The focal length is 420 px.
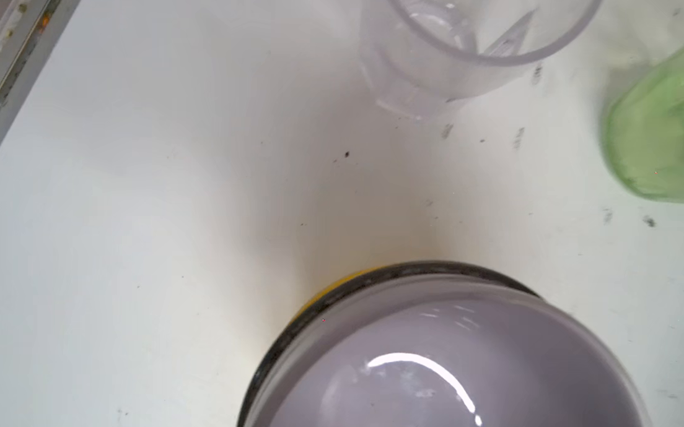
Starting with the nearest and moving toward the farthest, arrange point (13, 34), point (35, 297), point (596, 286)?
point (35, 297) → point (596, 286) → point (13, 34)

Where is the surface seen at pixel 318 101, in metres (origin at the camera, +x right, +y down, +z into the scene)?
(-0.013, -0.056, 0.223)

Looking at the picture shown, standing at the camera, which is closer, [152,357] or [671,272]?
[152,357]

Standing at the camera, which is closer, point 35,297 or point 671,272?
point 35,297

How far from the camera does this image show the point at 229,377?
205 millimetres

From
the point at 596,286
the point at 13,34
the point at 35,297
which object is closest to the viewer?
the point at 35,297

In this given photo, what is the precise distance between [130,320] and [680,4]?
34.4 centimetres

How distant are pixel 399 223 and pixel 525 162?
0.251 ft

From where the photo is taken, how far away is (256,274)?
0.692ft

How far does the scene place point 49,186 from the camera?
205 mm

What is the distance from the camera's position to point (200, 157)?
214 mm

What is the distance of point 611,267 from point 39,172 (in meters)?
0.301

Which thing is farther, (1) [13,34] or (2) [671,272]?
(1) [13,34]

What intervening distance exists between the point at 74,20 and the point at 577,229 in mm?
285

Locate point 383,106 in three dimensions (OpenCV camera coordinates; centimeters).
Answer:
(2.2, -5.3, 22.4)

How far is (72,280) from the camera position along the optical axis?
0.202 m

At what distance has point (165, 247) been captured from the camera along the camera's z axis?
20.8cm

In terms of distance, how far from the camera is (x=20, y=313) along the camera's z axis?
0.650 ft

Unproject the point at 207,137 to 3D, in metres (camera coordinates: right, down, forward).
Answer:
(-0.070, -0.037, 0.215)

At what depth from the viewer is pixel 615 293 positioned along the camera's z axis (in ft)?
0.745

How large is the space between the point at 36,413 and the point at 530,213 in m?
0.266

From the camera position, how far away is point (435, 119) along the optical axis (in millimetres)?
228

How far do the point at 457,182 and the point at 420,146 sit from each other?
0.027 m
